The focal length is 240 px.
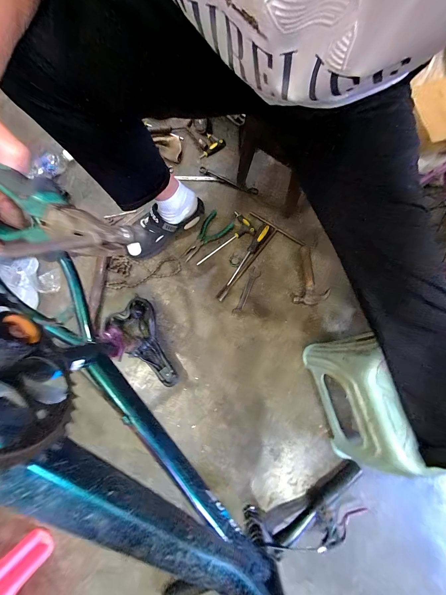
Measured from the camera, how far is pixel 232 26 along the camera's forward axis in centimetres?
18.9

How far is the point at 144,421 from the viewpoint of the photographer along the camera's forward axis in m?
0.351

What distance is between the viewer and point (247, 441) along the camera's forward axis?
0.612 meters

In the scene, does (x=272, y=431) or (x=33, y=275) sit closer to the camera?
(x=272, y=431)

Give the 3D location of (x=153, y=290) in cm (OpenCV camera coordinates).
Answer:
(-20.6, -2.2, 71.5)

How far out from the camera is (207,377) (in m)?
0.647

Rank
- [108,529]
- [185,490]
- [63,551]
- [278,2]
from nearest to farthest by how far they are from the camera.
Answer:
[278,2]
[108,529]
[185,490]
[63,551]

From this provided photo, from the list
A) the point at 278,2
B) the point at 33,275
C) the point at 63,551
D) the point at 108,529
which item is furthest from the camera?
the point at 33,275

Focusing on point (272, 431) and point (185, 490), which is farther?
point (272, 431)

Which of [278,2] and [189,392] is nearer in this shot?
[278,2]

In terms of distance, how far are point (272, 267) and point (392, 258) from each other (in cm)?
33.2

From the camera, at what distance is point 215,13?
0.188m

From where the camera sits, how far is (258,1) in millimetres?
153

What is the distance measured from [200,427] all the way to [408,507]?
0.538 metres

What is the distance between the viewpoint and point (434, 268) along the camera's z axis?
1.357ft

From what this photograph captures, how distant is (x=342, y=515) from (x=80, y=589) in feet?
1.950

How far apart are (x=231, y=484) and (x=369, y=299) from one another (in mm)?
534

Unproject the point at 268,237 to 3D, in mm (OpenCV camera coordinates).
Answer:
(139, -184, 733)

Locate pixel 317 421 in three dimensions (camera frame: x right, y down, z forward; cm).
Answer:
(24.1, 31.5, 61.1)

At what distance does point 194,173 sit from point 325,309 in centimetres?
62.7

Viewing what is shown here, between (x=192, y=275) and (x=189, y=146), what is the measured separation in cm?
47.0

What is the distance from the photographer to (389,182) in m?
0.403

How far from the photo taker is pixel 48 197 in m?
0.171
